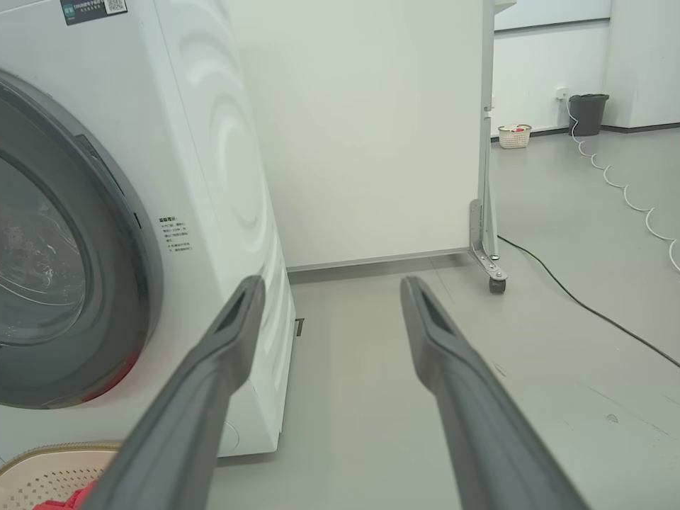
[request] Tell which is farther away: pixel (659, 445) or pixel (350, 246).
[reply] pixel (350, 246)
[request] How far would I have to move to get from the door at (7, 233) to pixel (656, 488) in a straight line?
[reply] 96.9 cm
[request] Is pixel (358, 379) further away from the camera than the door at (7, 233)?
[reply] yes
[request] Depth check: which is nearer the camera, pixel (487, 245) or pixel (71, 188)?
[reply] pixel (71, 188)
